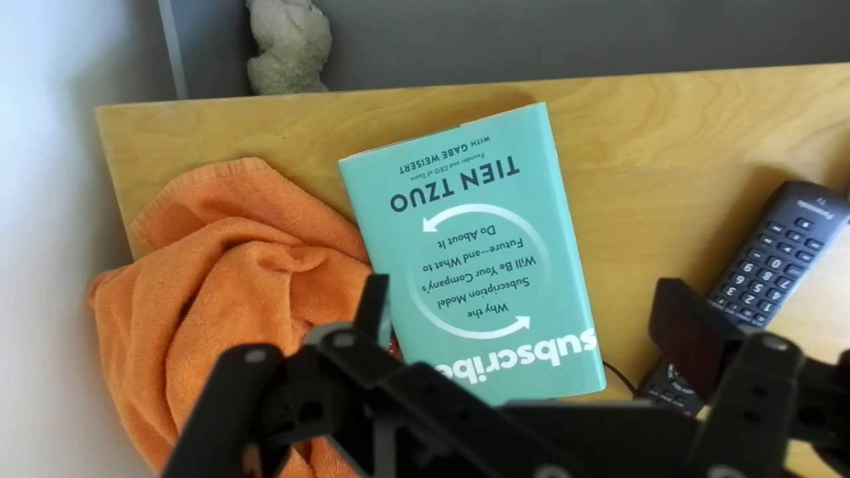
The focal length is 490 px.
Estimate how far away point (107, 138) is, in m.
0.433
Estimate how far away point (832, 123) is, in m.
0.337
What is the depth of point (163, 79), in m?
0.584
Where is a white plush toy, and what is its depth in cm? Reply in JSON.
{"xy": [290, 27], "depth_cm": 53.1}
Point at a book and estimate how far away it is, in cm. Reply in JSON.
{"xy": [459, 194], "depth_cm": 37.0}
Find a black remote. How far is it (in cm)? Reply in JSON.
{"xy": [801, 223], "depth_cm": 33.8}
